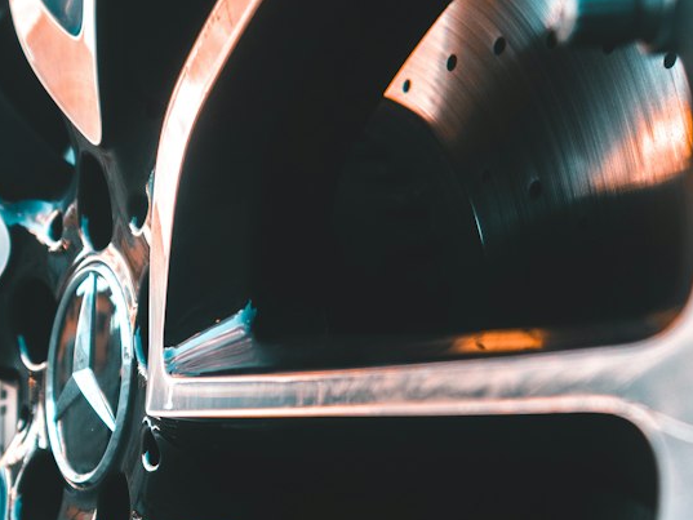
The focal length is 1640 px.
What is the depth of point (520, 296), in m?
0.450
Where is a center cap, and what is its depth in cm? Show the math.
Location: (88, 373)
Edges: (80, 484), (97, 261)
Apparent span = sqrt((97 - 80)^2 + (484 - 261)^2) = 224 px
True span: about 7.1 cm
Distance from the camera = focal length * true span / apparent span = 1640 * 7.1 / 224 = 52.0 cm
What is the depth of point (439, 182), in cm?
46.9
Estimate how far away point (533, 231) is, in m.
0.447
